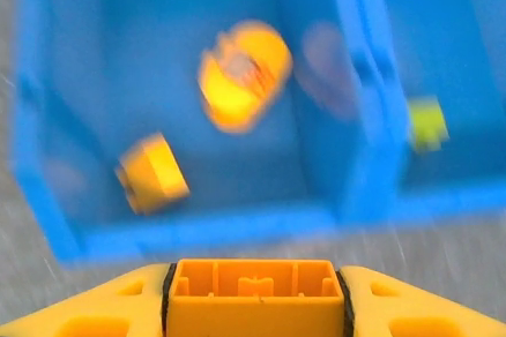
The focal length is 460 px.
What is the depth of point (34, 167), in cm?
17.6
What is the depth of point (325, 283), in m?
0.08
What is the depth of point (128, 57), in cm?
30.8
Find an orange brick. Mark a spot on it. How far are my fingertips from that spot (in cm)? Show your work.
Where the fingertips would meet: pixel (256, 292), depth: about 9.4 cm
Orange brick: pixel (257, 326), depth: about 7.3 cm
Ahead = object depth - fingertip depth = 7.3 - 9.4 = -2.1 cm
Right of the fingertips: about 0.0 cm
Down from the fingertips: about -0.2 cm
Distance = sqrt(ahead^2 + right^2 + down^2) = sqrt((-2.1)^2 + 0.0^2 + (-0.2)^2) = 2.1 cm
